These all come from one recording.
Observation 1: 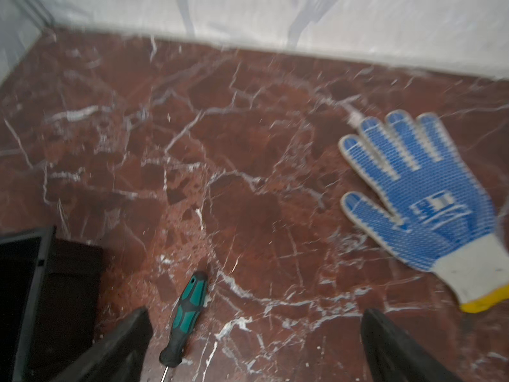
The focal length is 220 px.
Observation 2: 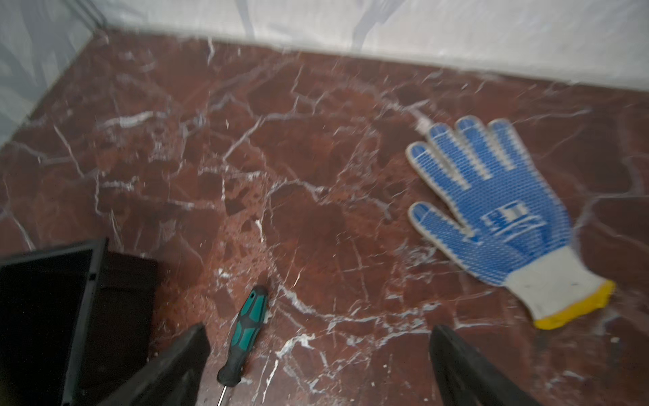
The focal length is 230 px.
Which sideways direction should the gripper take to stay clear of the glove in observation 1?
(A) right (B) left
B
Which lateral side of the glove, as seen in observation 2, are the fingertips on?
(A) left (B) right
A
